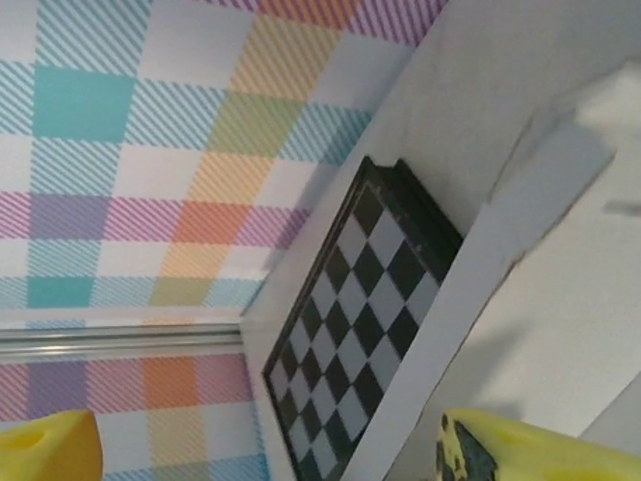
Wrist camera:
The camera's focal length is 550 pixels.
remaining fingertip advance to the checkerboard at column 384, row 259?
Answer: About 36.9 cm.
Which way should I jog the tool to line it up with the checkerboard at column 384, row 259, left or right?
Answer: Right.
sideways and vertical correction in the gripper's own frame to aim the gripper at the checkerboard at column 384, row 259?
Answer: Right 11.1 cm, down 17.2 cm.
